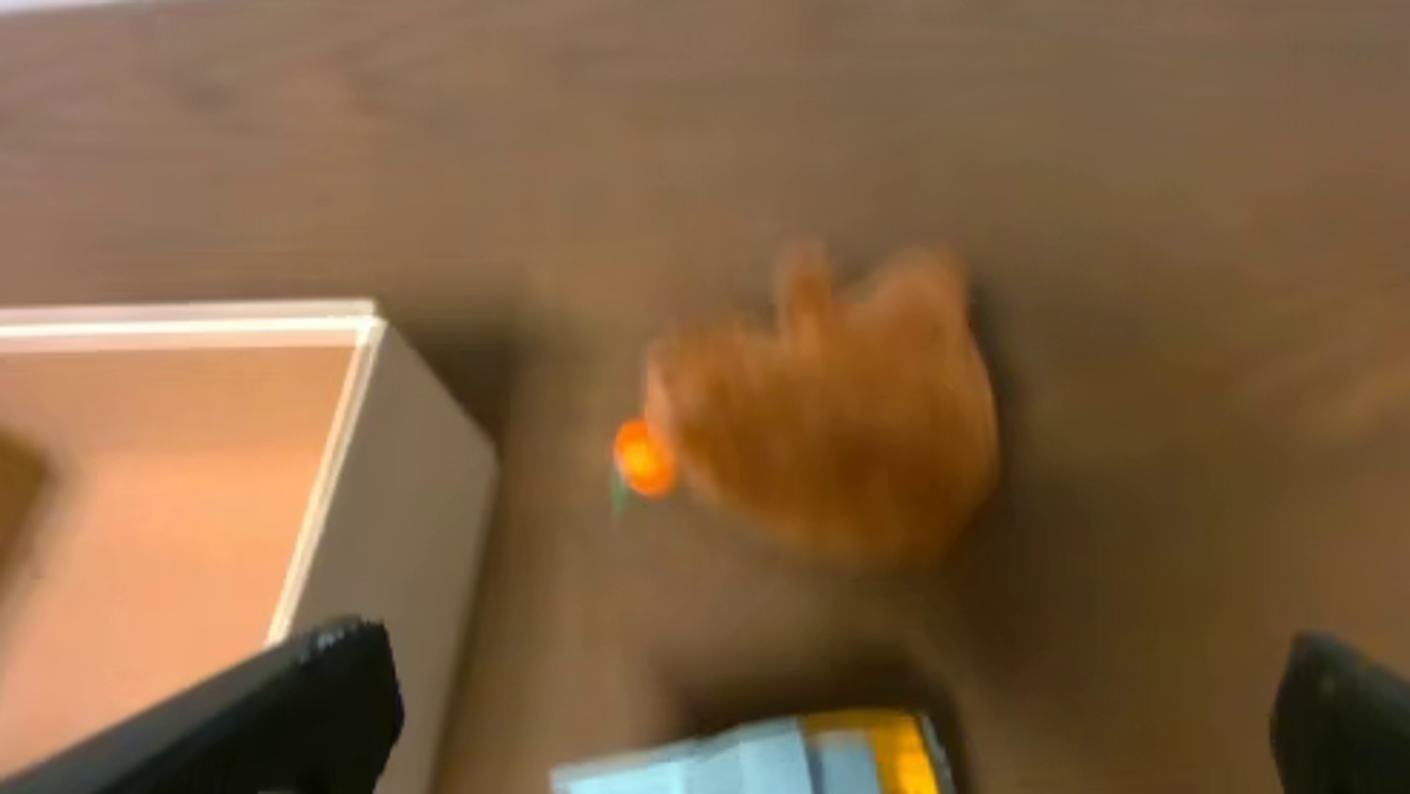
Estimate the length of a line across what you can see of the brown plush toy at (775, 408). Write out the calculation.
Physical size ≈ 10.9 cm
Opposite edges: (646, 408), (993, 408)
Size in the image = 993 - 646 = 347 px
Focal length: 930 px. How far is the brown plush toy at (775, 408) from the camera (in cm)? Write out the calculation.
Distance from the camera = focal length * physical size / size in the image = 930 * 10.9 / 347 = 29.2 cm
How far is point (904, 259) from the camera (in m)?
0.395
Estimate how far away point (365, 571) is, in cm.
26.2
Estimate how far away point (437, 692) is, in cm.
30.5
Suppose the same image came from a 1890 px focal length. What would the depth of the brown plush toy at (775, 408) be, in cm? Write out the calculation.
Distance from the camera = focal length * physical size / size in the image = 1890 * 10.9 / 347 = 59.4 cm
